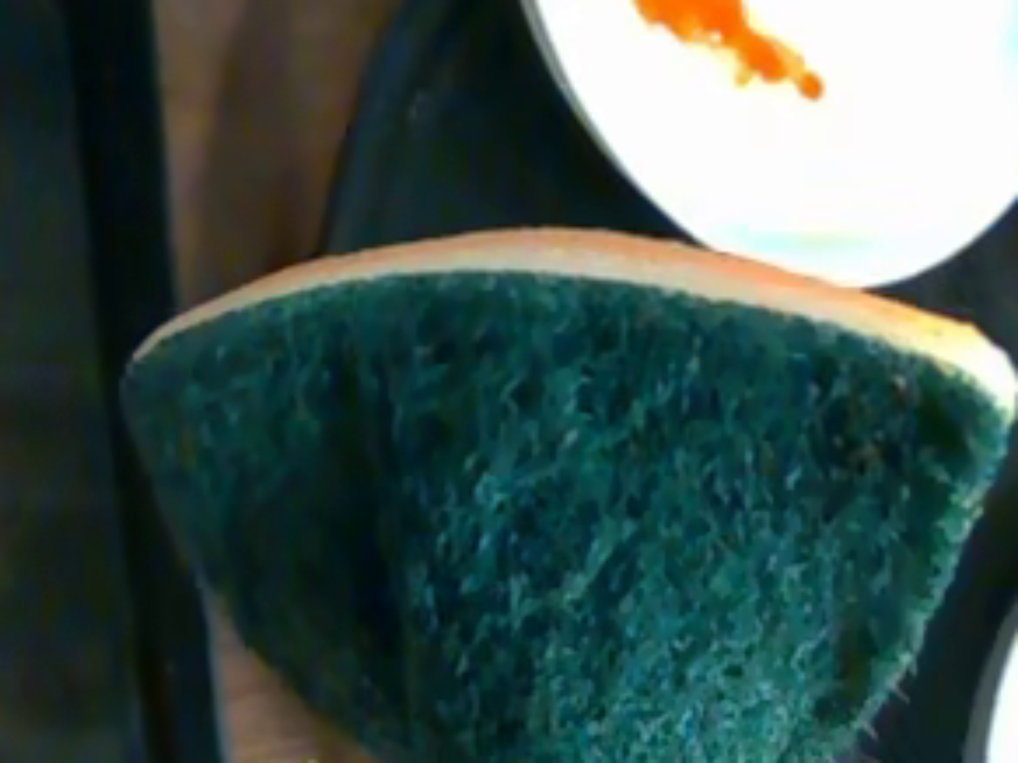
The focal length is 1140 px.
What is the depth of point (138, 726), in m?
0.21
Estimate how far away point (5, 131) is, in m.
0.20
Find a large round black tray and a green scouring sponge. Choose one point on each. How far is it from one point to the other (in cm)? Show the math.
Large round black tray: pixel (467, 155), depth ≈ 23.6 cm
Green scouring sponge: pixel (568, 470), depth ≈ 6.9 cm
Difference across the image ≈ 6.5 cm
Depth difference = 23.6 − 6.9 = 16.7 cm
Distance = √(difference across the image² + depth difference²) = √(6.5² + 16.7²) = 17.9 cm
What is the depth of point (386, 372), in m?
0.07
